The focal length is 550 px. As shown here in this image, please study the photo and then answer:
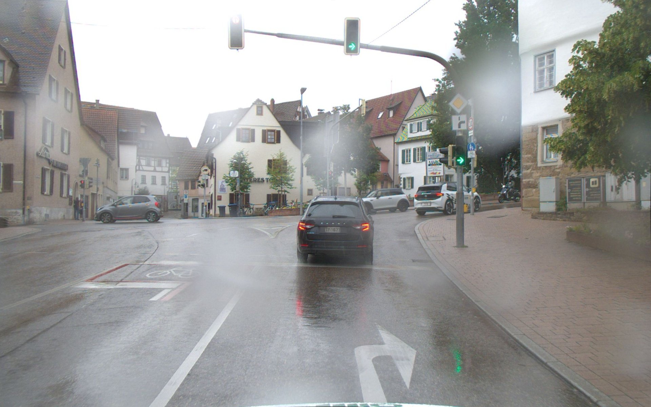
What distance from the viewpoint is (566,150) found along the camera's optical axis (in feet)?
49.3

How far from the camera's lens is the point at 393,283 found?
10265mm

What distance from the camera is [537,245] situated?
1534 centimetres

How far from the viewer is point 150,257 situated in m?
13.1

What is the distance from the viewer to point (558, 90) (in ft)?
43.7

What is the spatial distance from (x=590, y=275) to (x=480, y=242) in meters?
5.92

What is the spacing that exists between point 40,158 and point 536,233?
31731mm

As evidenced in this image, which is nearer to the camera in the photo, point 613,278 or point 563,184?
point 613,278

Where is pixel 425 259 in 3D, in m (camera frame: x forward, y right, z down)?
(13.77, 2.37, 1.42)

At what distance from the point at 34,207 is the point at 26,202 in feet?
1.74

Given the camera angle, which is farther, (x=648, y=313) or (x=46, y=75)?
(x=46, y=75)

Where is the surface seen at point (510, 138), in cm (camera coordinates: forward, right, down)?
(4349, 1425, -467)

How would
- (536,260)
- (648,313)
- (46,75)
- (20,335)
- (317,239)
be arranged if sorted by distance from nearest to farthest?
(20,335) < (648,313) < (317,239) < (536,260) < (46,75)

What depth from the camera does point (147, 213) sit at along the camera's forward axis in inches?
1202

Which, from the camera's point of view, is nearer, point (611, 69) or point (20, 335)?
point (20, 335)

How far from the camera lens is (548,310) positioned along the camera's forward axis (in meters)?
7.62

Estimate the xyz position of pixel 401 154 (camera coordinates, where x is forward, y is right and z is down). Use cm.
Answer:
(6812, 881, -544)

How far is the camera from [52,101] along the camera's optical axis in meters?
38.0

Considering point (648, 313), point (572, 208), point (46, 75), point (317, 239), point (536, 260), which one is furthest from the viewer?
point (46, 75)

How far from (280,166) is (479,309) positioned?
44585mm

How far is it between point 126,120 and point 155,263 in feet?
228

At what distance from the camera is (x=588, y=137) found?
14.5 meters

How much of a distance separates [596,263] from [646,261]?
3.15ft
